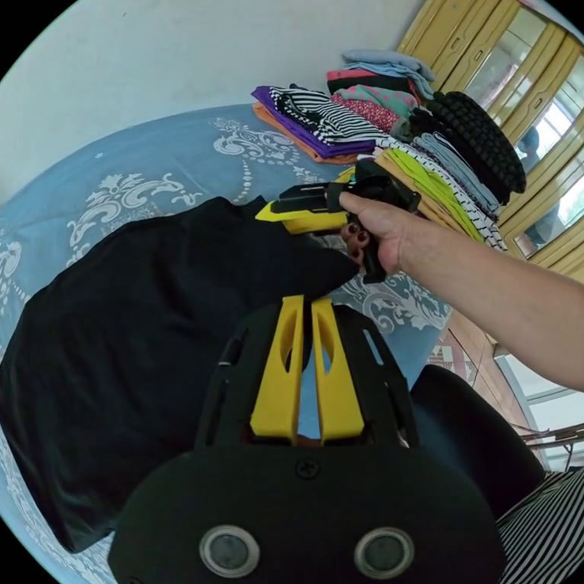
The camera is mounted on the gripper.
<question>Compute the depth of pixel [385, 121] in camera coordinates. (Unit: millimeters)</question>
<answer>The camera sees pixel [385, 121] at a depth of 911 mm.</answer>
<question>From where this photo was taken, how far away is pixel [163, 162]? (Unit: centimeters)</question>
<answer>Relative to the camera, pixel [163, 162] sits at a depth of 54.2 cm.</answer>
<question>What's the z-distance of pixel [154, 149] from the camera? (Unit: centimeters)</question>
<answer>In this image, the depth of pixel [154, 149] is roughly 56.3 cm.</answer>
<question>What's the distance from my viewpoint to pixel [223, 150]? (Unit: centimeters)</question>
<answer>The camera is separated from pixel [223, 150] by 63.0 cm.</answer>
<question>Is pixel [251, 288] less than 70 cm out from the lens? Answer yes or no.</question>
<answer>yes</answer>
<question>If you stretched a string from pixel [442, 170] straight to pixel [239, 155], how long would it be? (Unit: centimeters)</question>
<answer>The real-world distance between pixel [442, 170] and pixel [239, 155] is approximately 65.2 cm.</answer>
